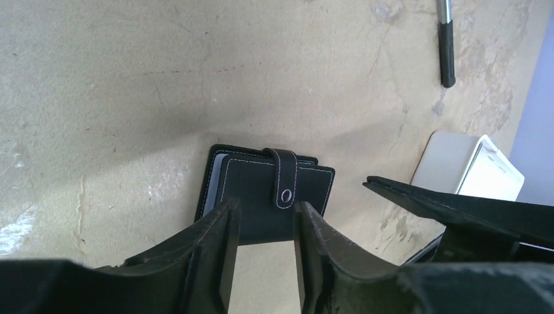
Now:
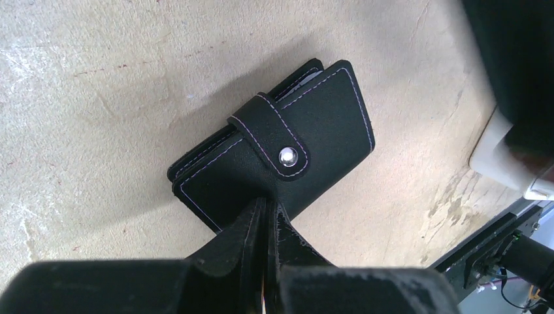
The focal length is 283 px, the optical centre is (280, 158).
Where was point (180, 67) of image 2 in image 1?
[212, 78]
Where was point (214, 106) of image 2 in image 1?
[230, 110]
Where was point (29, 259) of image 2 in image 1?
[77, 210]
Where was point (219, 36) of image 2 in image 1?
[240, 62]
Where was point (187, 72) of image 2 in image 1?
[216, 82]
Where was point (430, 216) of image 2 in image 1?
[382, 229]
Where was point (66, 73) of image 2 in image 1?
[140, 71]
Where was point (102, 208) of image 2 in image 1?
[139, 176]
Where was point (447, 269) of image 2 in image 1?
hidden
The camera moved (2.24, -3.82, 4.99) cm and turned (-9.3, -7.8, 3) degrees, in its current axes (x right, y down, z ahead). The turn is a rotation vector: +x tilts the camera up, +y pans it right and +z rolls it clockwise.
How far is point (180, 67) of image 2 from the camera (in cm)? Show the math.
Match in image 1: (212, 78)
Lens distortion: small
Without the rotation = (212, 78) rotated by (9.3, 7.8, -3) degrees = (243, 31)
Parallax in x = 243 - 180 = 63 px
Pixels from centre = 243 - 280 = -37 px
Depth = (focal length × move right - pixels from centre × move ahead) / parallax = (283 × 2.24 - (-37) × 4.99) / 63 = (633.92 - (-184.63)) / 63 = 818.55 / 63 = 13.0 cm
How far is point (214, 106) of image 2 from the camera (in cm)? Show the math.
Match in image 1: (230, 110)
Lens distortion: small
Without the rotation = (230, 110) rotated by (9.3, 7.8, -3) degrees = (264, 64)
Parallax in x = 264 - 214 = 50 px
Pixels from centre = 264 - 280 = -16 px
Depth = (focal length × move right - pixels from centre × move ahead) / parallax = (283 × 2.24 - (-16) × 4.99) / 50 = (633.92 - (-79.84)) / 50 = 713.76 / 50 = 14.3 cm
